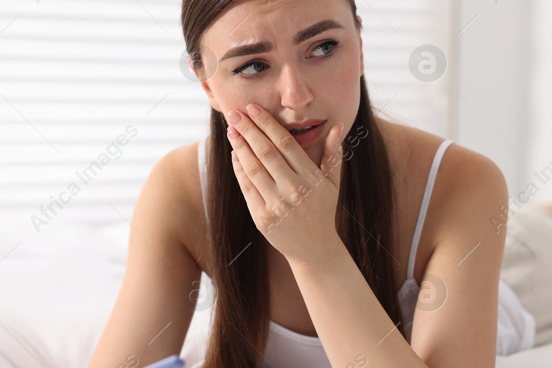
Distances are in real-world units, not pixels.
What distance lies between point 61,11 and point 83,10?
0.23 ft

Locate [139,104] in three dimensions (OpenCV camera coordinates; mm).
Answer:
(-472, -276, 2598)

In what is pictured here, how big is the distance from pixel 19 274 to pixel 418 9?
2.03m

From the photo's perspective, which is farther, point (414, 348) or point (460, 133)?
point (460, 133)

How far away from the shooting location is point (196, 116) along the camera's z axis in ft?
8.91

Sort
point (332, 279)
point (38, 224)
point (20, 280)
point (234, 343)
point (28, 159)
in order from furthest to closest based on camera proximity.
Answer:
1. point (28, 159)
2. point (38, 224)
3. point (20, 280)
4. point (234, 343)
5. point (332, 279)

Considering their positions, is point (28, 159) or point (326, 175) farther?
point (28, 159)

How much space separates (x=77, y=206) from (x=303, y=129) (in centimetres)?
187

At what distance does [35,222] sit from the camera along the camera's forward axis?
2.23 m

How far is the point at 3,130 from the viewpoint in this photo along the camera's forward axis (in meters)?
2.48

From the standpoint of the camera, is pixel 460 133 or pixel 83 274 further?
pixel 460 133

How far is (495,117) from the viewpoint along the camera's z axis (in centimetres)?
292

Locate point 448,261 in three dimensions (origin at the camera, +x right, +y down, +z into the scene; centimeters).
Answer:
(21, 9, 90)

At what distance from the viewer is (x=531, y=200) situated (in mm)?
2886

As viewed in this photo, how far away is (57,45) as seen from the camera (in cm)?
252

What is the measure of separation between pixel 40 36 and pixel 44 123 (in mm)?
286

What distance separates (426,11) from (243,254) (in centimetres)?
211

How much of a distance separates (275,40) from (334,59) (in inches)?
3.0

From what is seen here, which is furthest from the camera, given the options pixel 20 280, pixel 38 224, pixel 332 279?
pixel 38 224

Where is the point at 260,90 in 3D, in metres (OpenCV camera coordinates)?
(-0.02, -0.11, 0.85)

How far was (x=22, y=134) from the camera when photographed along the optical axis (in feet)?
8.17

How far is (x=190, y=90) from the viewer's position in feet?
8.89

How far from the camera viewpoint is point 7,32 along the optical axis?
8.03ft
